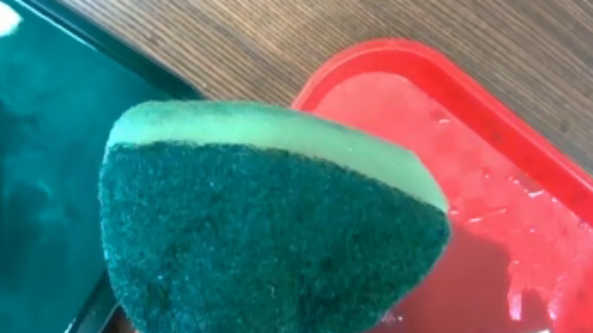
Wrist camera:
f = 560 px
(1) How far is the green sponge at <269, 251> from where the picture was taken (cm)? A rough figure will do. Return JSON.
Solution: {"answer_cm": 9}
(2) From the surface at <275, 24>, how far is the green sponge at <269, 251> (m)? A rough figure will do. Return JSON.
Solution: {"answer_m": 0.19}
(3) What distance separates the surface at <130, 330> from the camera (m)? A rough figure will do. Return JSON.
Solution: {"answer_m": 0.26}
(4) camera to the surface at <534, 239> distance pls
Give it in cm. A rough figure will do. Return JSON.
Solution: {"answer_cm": 31}
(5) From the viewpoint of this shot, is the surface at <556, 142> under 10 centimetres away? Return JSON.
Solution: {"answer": false}
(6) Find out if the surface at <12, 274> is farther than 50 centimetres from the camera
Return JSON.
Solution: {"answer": false}
